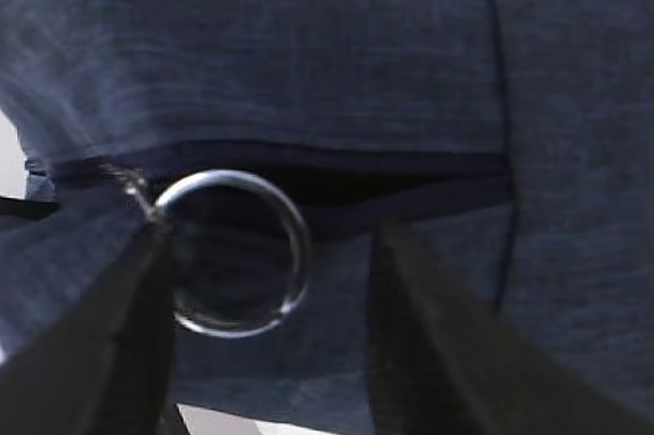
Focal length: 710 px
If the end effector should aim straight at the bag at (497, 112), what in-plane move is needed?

Right by 51 mm, up by 11 mm

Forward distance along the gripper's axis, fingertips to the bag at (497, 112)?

40 mm

